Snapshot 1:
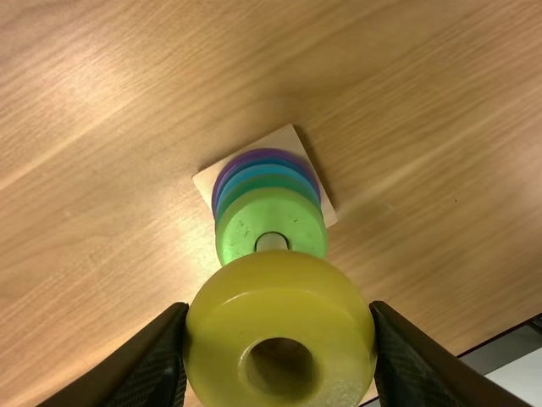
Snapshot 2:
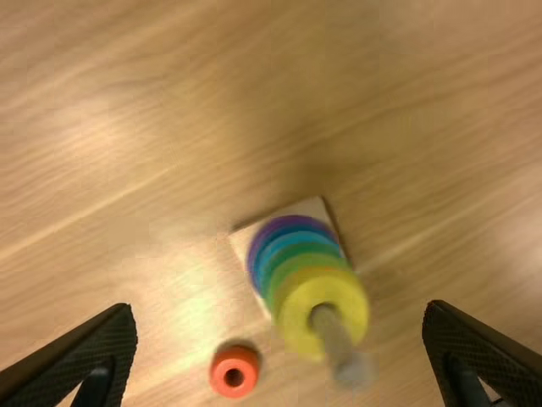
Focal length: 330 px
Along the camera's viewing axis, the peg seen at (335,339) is 13.4 centimetres out.
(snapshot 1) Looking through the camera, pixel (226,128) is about 25.6 centimetres away.
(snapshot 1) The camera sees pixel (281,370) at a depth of 8.2 centimetres.
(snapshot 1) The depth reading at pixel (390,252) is 28.6 centimetres.
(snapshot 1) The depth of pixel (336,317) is 7.1 centimetres.
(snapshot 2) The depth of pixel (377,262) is 30.8 centimetres.
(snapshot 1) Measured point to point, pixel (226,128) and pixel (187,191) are 6.0 centimetres apart.
